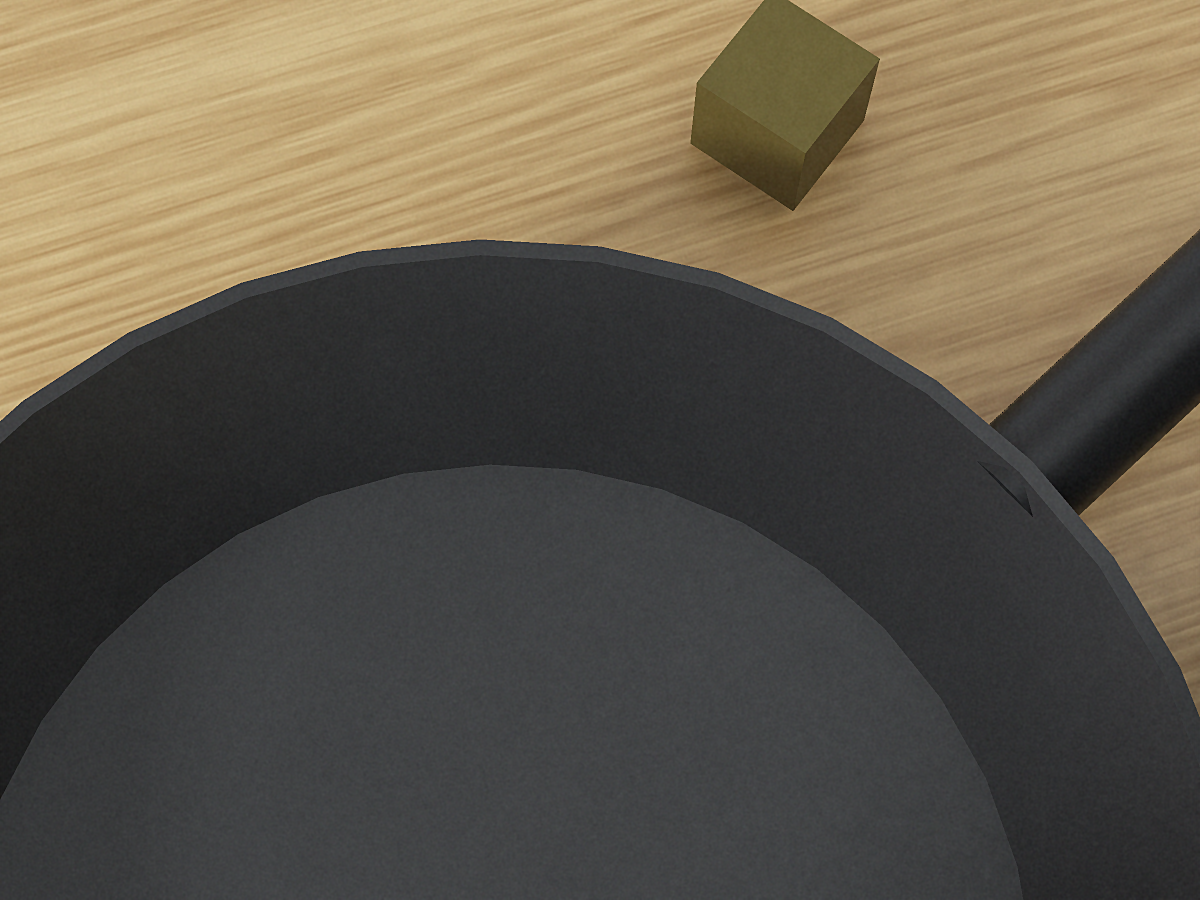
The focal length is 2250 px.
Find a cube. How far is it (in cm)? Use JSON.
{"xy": [782, 100], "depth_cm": 42.2}
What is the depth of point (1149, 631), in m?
0.368
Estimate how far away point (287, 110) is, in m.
0.448
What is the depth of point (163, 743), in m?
0.401
